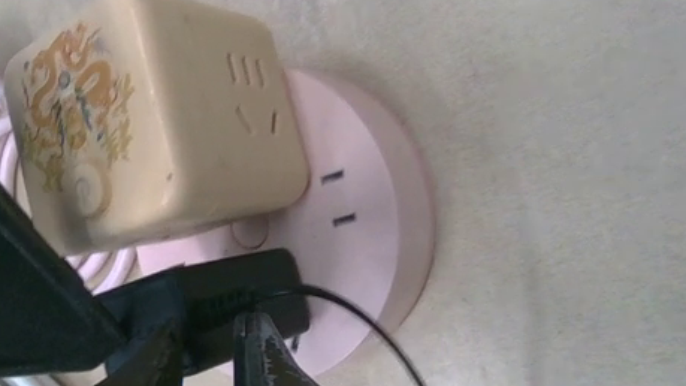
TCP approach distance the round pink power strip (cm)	3.6
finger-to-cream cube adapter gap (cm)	5.3
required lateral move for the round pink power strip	right
